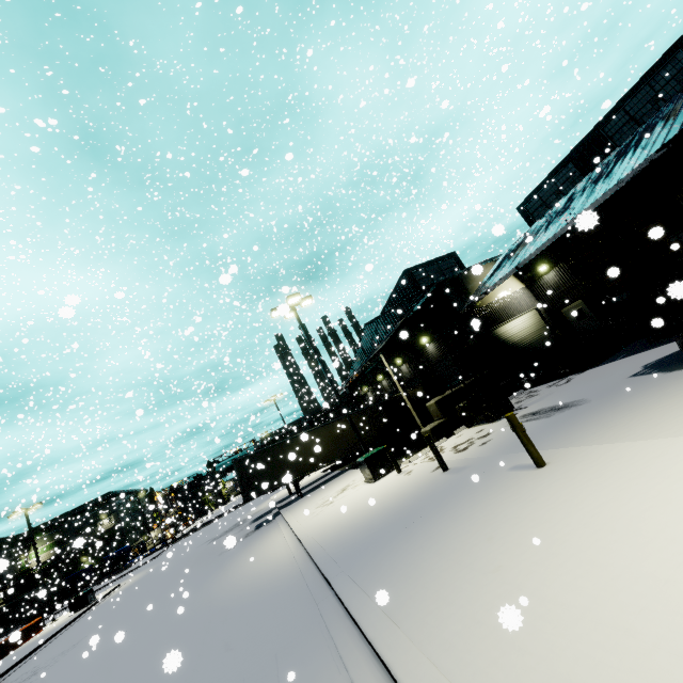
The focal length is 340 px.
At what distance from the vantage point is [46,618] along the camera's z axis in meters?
39.3

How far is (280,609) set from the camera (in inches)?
299

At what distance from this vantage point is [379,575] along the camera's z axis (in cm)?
602

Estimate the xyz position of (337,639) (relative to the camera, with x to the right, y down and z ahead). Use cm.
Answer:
(-6, 451, 517)

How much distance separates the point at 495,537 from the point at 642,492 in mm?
2030

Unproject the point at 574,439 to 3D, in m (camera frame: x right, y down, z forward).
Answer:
(5.41, 2.27, 7.92)

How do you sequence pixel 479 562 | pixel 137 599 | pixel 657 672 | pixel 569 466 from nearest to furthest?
pixel 657 672, pixel 479 562, pixel 569 466, pixel 137 599

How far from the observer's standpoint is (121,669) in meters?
9.30

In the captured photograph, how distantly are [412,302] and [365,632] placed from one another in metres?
21.8

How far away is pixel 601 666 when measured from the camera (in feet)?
8.56

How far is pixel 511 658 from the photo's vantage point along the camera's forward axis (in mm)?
3074

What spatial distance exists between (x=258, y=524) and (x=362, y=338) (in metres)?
18.7

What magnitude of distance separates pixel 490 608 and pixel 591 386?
1070 centimetres

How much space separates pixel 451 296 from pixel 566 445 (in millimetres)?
14320

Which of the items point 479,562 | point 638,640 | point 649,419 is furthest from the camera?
point 649,419

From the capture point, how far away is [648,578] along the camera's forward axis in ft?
10.3

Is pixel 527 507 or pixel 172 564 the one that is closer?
pixel 527 507

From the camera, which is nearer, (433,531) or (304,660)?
(304,660)

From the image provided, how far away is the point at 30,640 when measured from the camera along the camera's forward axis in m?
25.0

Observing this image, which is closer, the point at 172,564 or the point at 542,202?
the point at 542,202

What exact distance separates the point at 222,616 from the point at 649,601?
1000cm

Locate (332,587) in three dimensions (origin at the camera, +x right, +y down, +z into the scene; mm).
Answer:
(-181, 4896, 6797)

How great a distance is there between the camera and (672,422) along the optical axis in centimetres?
622
